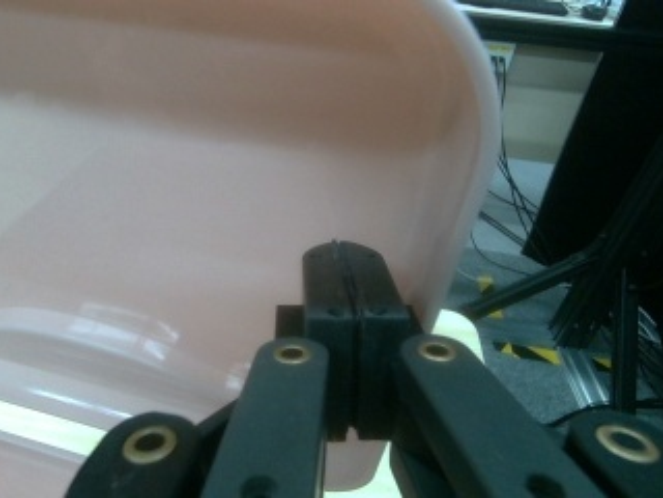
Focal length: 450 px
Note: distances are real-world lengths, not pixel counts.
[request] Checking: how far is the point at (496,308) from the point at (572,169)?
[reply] 392 mm.
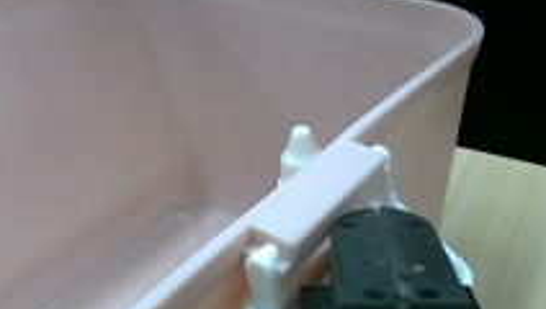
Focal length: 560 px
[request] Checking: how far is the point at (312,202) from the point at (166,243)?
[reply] 206 mm.
